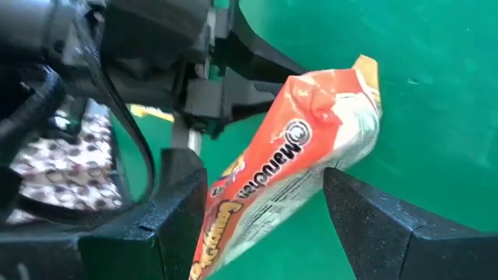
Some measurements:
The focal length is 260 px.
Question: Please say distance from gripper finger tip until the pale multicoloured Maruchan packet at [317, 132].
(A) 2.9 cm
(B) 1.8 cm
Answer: (A) 2.9 cm

